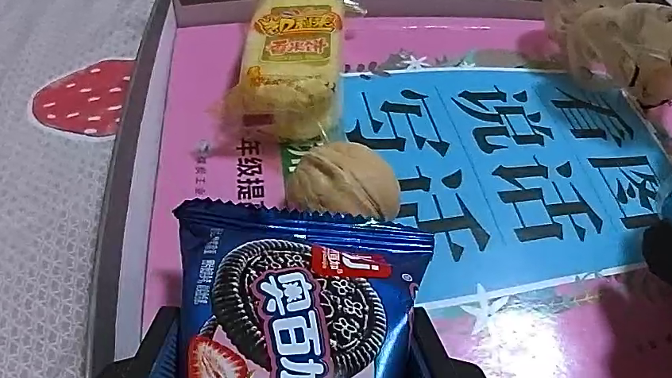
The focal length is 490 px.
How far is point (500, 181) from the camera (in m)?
0.172
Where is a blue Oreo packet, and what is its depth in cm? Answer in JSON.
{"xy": [295, 329], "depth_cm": 10.3}
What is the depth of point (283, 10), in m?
0.202
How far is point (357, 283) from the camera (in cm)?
11.1
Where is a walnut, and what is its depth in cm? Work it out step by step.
Position in the image: (342, 182)
Edge pixels: (288, 172), (399, 184)
Size in the image = √((399 − 288)² + (184 − 172)²) = 112 px
Real size ≈ 3.4 cm
Distance = focal length × real size / size in the image = 490 × 3.4 / 112 = 14.9 cm
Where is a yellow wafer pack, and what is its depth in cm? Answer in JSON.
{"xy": [293, 61], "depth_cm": 17.9}
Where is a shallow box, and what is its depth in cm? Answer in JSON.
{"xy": [125, 156], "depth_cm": 15.0}
